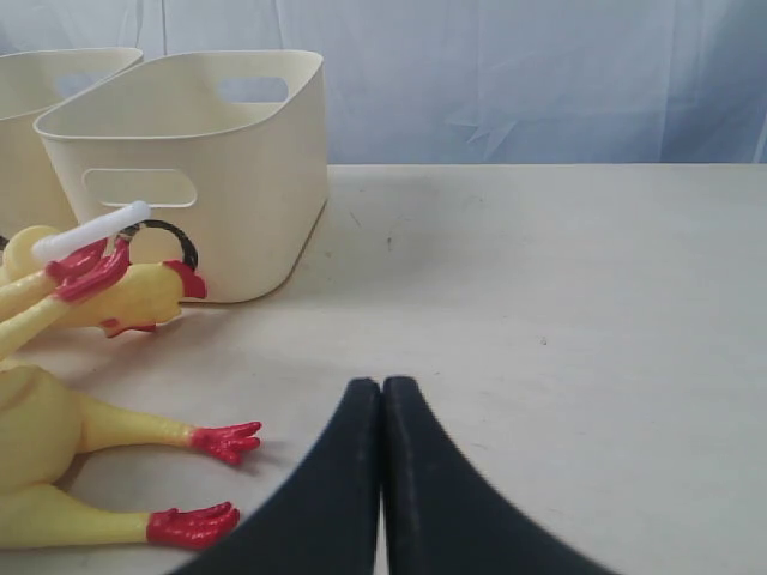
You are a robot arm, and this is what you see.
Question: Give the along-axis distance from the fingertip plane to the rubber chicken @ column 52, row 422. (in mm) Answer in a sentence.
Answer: Along the tool axis, the rubber chicken @ column 52, row 422 sits beyond the tool tip by 161 millimeters.

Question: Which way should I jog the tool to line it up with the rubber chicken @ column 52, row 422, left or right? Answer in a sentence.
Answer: For alignment with the rubber chicken @ column 52, row 422, the direction of travel is left.

